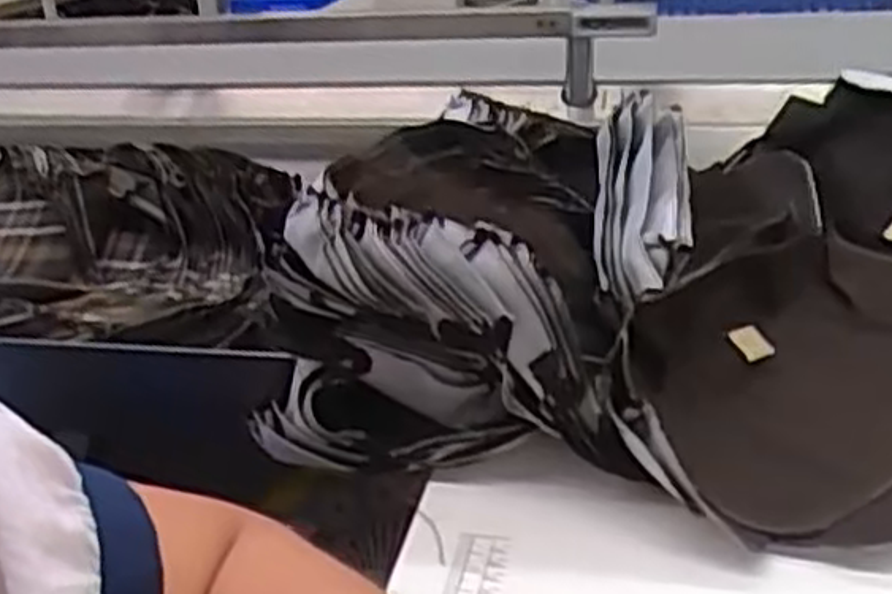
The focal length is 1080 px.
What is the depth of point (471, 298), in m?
0.601
